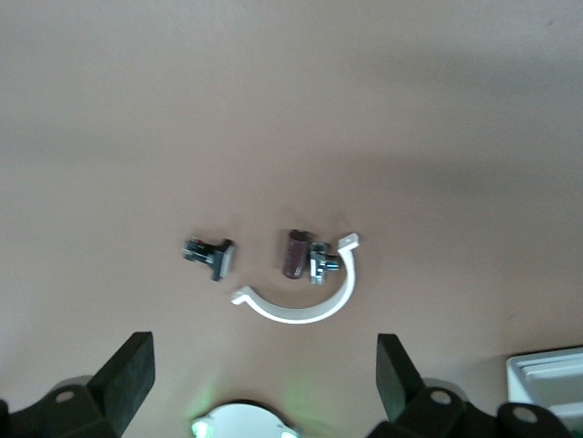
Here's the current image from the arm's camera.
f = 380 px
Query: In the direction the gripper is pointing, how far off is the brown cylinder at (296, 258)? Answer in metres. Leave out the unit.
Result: 0.331
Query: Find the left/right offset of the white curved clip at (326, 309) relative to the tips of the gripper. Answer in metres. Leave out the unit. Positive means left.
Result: -0.063
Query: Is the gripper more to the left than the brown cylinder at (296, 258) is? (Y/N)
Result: Y
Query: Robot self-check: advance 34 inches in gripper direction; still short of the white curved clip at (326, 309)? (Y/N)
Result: N
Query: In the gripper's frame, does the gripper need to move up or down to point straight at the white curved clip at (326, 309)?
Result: down
